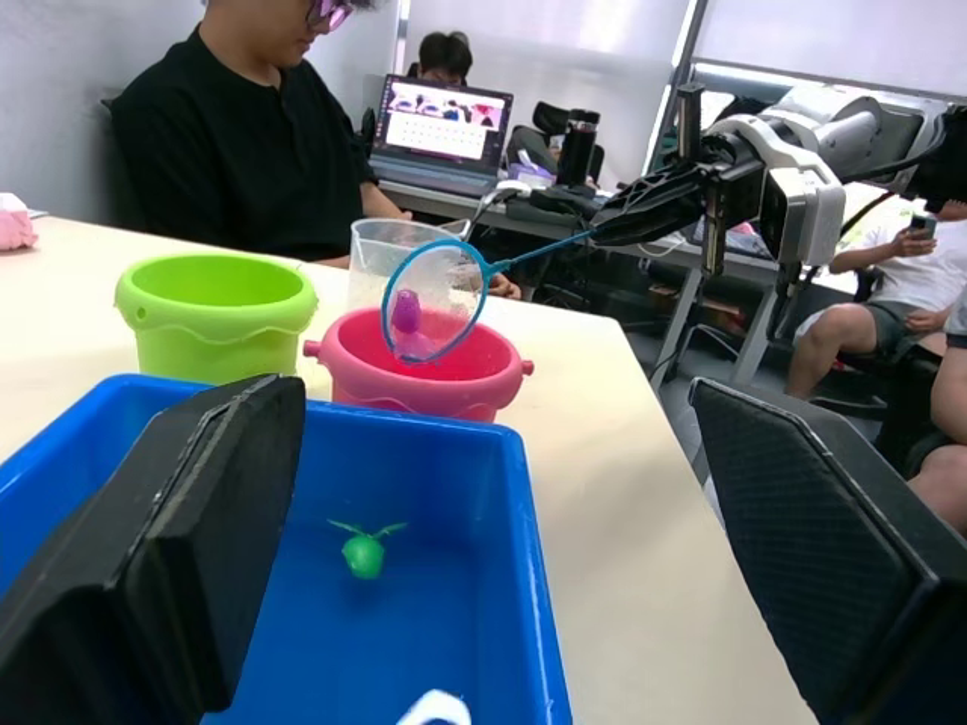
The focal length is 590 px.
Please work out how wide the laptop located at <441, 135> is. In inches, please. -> Approx. 11.8 inches
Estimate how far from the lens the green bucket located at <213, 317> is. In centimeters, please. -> Approx. 32.6 centimeters
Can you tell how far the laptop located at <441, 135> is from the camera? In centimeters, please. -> Approx. 138.8 centimeters
